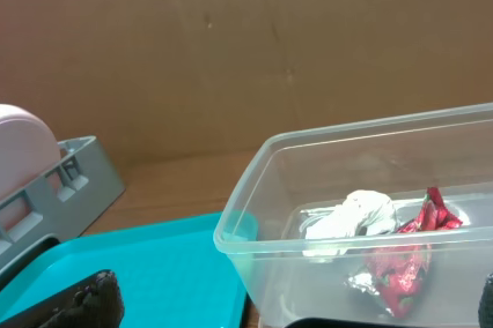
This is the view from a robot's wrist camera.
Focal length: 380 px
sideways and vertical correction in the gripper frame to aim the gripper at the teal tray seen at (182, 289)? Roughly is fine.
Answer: To center the teal tray seen at (182, 289) on the tool axis, the gripper moves 12 centimeters left and 22 centimeters down.
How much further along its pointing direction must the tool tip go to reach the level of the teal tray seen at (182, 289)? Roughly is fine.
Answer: The gripper's remaining advance to be level with the teal tray seen at (182, 289) is 22 centimeters.
